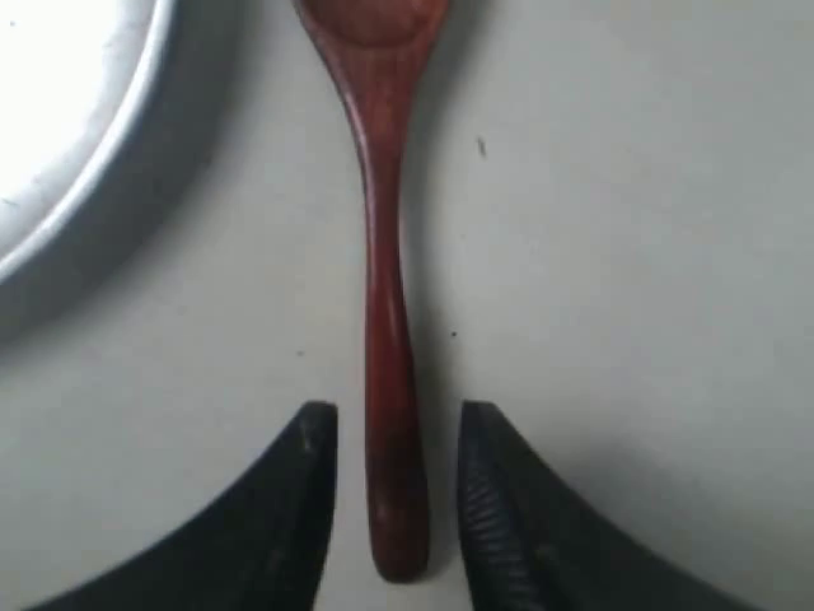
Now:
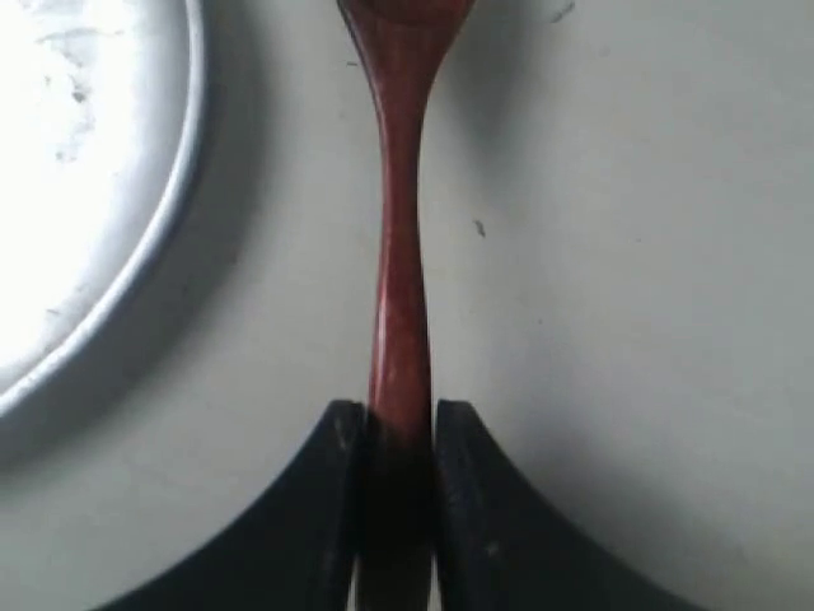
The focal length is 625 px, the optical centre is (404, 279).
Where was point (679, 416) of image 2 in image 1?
[658, 354]
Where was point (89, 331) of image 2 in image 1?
[51, 227]
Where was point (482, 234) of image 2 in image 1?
[483, 155]
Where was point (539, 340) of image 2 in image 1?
[530, 269]
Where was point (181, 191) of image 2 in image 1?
[151, 75]
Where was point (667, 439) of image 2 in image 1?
[642, 375]
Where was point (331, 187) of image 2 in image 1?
[322, 82]
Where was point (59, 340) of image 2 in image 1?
[18, 234]
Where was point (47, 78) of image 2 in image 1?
out of view
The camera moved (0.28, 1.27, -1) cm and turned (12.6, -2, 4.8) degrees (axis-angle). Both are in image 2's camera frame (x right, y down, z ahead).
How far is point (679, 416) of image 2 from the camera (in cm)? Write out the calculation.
Same point in image 1: (658, 354)
Lens distortion: small
Without the rotation = (658, 354) rotated by (-12.6, 2, -4.8) degrees = (709, 477)
Disparity in y = 477 - 416 = 61 px
Pixels from centre = 477 - 279 = 198 px
Depth = (focal length * move down - pixels from centre * move ahead) / disparity = (625 * 1.27 - 198 * (-1)) / 61 = (793.75 - (-198)) / 61 = 991.75 / 61 = 16.3 cm
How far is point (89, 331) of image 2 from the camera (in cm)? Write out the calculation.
Same point in image 1: (51, 227)
Lens distortion: small
Without the rotation = (51, 227) rotated by (-12.6, 2, -4.8) degrees = (78, 393)
Disparity in y = 393 - 331 = 62 px
Pixels from centre = 393 - 279 = 114 px
Depth = (focal length * move down - pixels from centre * move ahead) / disparity = (625 * 1.27 - 114 * (-1)) / 62 = (793.75 - (-114)) / 62 = 907.75 / 62 = 14.6 cm
